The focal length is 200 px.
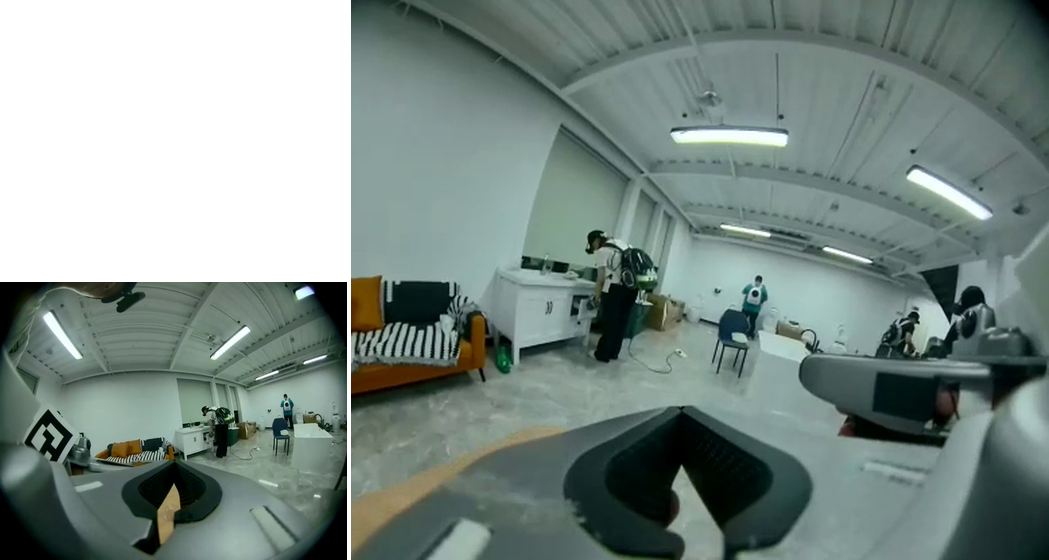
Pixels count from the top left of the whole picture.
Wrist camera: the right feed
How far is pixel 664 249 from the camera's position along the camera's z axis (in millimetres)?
4513

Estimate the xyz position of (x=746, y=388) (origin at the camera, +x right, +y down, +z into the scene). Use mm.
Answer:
(549, 1200, 2093)

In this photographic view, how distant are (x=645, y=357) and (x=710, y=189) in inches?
117.91

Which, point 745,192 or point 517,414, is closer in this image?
point 517,414

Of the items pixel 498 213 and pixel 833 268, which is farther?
pixel 833 268

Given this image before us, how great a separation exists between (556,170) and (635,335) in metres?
2.473

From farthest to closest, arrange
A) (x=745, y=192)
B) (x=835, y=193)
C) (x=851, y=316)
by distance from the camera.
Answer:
1. (x=851, y=316)
2. (x=745, y=192)
3. (x=835, y=193)

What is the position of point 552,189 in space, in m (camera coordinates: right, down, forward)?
(-1.599, -1.059, 1.843)

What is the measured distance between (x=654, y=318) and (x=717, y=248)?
99.98 inches

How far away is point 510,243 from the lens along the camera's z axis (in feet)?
4.621

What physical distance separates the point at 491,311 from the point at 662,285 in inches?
131.25

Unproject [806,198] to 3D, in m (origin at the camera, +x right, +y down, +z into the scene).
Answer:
(1.691, -1.284, 3.005)

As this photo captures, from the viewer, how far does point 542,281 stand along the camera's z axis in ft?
4.609

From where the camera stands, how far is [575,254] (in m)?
2.372

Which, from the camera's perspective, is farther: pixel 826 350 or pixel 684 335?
pixel 826 350

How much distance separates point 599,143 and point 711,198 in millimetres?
2300

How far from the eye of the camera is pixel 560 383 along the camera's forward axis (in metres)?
1.218

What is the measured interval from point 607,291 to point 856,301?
520.1cm

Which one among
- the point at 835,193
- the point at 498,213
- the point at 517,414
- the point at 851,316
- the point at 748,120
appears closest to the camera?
the point at 517,414

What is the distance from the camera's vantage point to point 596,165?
7.822ft

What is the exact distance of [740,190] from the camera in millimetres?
3370

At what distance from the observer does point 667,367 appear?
6.946ft

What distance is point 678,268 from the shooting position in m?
4.977
